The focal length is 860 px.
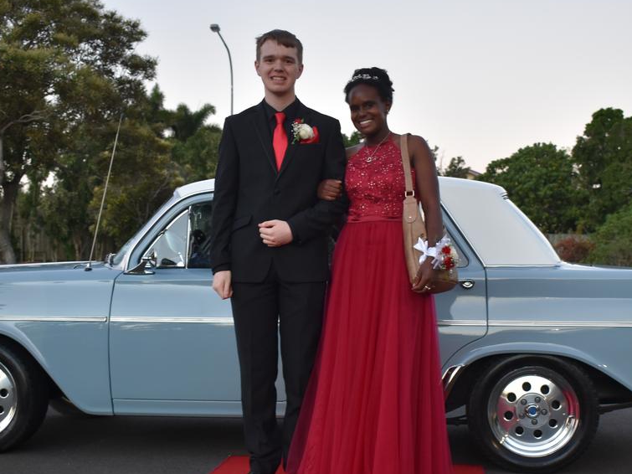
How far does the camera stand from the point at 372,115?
422cm

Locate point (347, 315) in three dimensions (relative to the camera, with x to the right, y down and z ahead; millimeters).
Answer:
(154, 380, 4183)

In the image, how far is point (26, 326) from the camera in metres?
5.26

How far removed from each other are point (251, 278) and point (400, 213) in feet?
2.58

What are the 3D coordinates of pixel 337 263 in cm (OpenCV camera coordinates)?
(11, 13, 425)

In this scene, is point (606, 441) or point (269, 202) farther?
point (606, 441)

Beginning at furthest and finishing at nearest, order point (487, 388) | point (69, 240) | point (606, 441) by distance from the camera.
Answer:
1. point (69, 240)
2. point (606, 441)
3. point (487, 388)

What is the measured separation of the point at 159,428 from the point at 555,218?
57.7 m

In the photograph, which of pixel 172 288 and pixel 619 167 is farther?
pixel 619 167

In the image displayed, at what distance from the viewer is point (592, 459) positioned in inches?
214

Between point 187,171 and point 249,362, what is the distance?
37557mm

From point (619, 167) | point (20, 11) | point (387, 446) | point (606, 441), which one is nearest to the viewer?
point (387, 446)

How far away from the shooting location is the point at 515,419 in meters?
4.94

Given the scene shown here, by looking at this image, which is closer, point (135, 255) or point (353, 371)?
point (353, 371)

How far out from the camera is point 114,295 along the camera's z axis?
5.23 metres

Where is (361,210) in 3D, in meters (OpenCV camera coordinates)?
(0.22, -0.13, 4.23)

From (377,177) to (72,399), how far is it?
240 centimetres

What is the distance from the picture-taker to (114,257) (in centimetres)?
550

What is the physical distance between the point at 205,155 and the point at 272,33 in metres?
38.8

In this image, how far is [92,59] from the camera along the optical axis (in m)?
29.1

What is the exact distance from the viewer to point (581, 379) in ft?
15.9

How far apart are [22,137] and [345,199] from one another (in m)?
24.6

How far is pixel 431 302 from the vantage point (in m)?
4.27
